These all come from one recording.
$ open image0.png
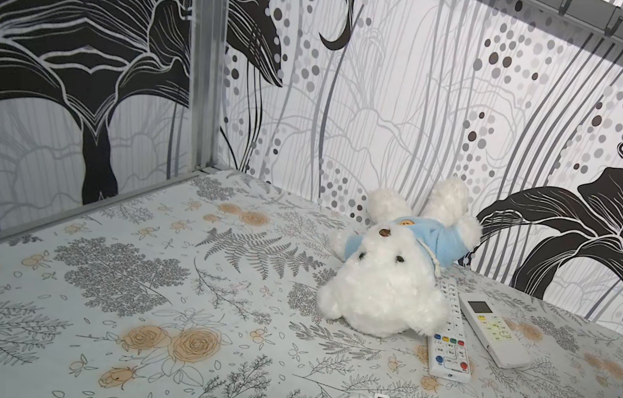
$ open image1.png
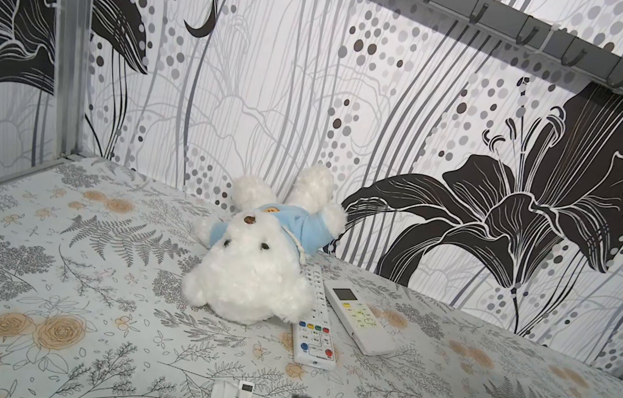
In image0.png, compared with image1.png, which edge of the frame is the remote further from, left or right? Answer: left
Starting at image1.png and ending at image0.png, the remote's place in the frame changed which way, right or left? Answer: right
